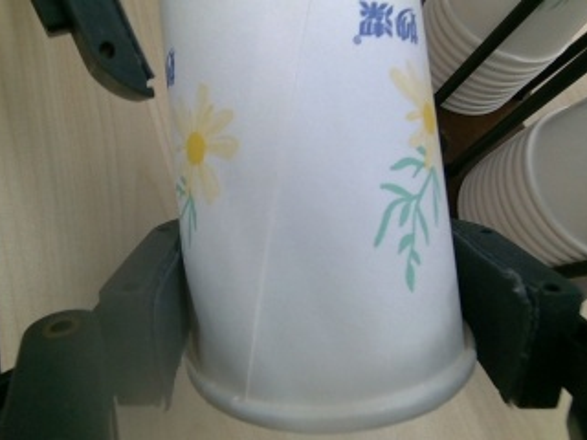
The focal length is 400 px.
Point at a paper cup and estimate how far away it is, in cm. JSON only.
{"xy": [309, 211], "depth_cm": 6.6}
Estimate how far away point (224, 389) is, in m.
0.074
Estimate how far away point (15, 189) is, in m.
0.188
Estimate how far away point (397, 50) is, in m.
0.069
